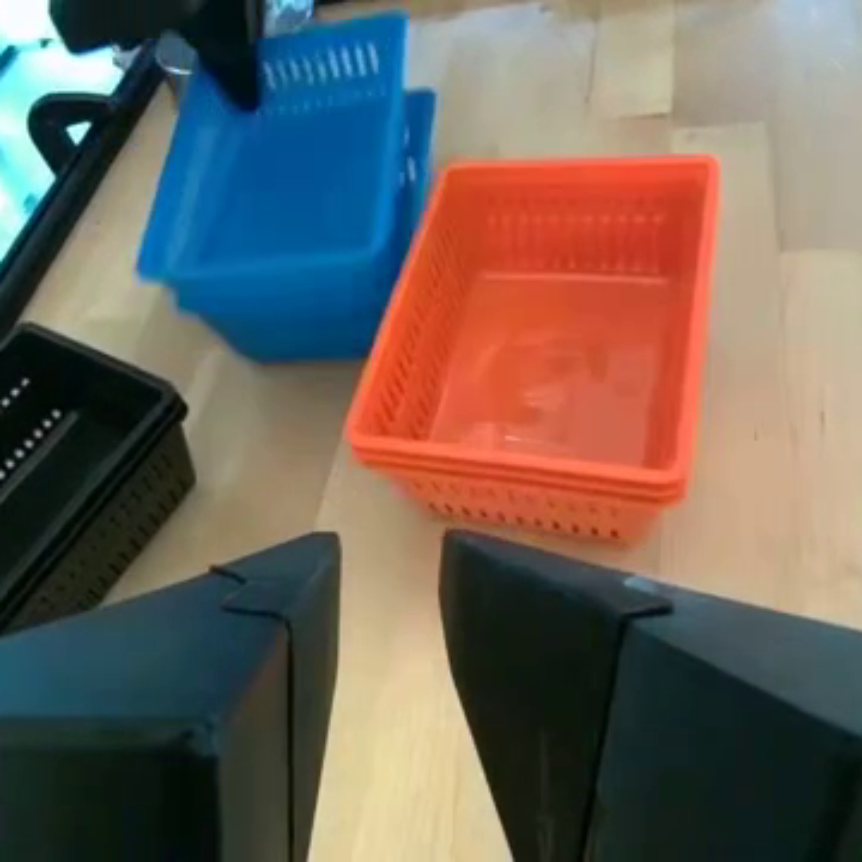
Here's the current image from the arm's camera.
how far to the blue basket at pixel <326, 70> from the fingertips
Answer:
14.7 inches
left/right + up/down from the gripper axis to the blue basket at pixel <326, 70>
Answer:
0.3 inches left / 3.9 inches up
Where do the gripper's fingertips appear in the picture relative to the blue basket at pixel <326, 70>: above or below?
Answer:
below
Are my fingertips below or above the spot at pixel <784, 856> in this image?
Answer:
above
